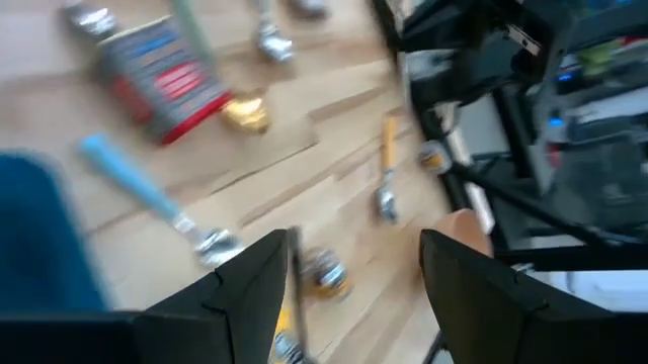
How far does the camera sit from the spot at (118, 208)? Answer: 25.4 cm.
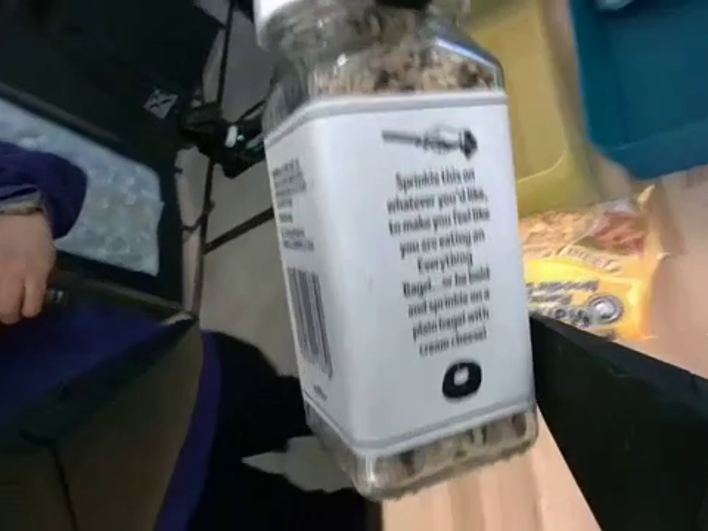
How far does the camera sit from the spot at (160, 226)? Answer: 254.6 cm.
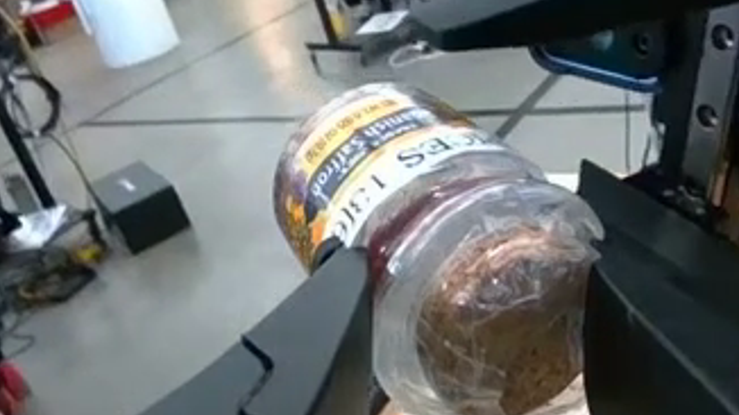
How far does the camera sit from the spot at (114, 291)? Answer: 272.2 cm.
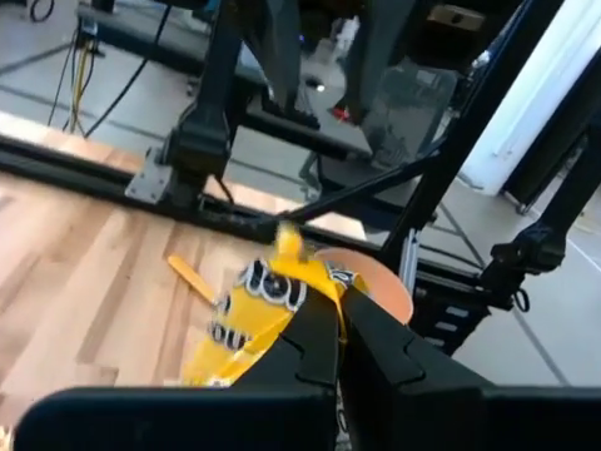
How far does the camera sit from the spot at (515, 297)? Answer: 78.2 cm.
